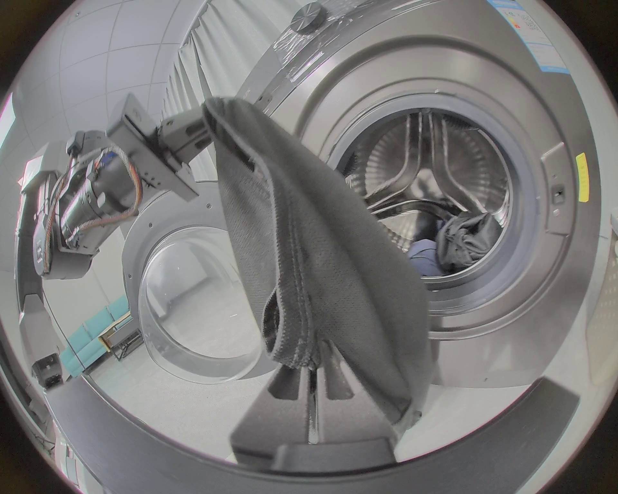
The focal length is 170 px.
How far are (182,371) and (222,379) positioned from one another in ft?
0.293

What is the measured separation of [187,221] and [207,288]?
13.2 centimetres

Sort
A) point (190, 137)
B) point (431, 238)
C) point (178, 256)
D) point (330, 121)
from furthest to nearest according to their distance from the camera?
point (431, 238), point (178, 256), point (330, 121), point (190, 137)

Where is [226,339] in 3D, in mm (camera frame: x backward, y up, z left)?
(-311, -201, 179)

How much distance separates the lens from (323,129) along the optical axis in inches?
8.55

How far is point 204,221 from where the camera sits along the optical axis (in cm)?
26.2

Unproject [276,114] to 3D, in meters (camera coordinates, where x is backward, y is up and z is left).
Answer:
(-0.236, 0.227, 0.057)

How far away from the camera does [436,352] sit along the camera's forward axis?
0.256 meters

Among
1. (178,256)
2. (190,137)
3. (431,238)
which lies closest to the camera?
(190,137)

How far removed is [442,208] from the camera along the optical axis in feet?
1.243

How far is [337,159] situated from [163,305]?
0.424 m

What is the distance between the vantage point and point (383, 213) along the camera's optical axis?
1.682 feet

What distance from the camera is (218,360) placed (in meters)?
0.302

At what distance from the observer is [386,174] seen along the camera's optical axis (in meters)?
0.444

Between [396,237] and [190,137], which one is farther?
[396,237]

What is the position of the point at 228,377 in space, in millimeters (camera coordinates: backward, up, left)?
(-259, -260, 162)

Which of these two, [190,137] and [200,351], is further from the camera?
[200,351]

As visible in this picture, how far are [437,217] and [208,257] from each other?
0.576 m

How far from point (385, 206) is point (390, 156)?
155mm

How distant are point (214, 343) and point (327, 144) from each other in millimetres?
442

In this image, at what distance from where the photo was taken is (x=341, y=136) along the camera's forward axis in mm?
203

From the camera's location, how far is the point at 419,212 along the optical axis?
43.5 cm

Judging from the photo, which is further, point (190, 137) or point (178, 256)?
point (178, 256)
